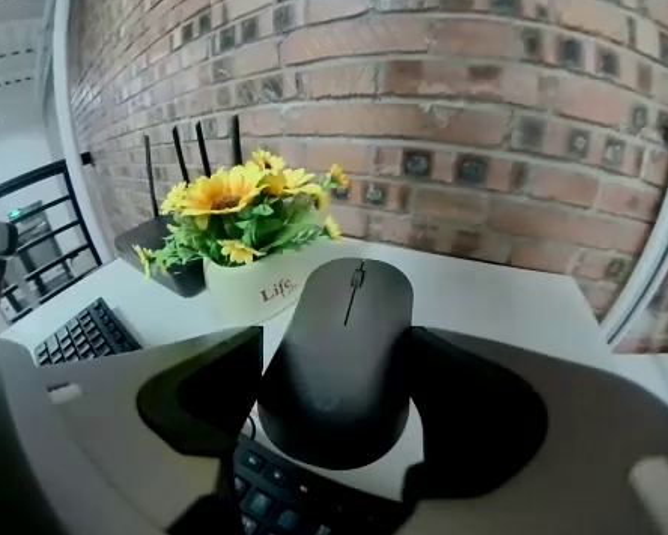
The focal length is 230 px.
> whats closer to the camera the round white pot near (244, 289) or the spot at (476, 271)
the round white pot near (244, 289)
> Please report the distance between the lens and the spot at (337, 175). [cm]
about 26.8 centimetres
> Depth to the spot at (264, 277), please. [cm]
about 24.3 centimetres
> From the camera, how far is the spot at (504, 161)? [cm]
about 24.6 centimetres
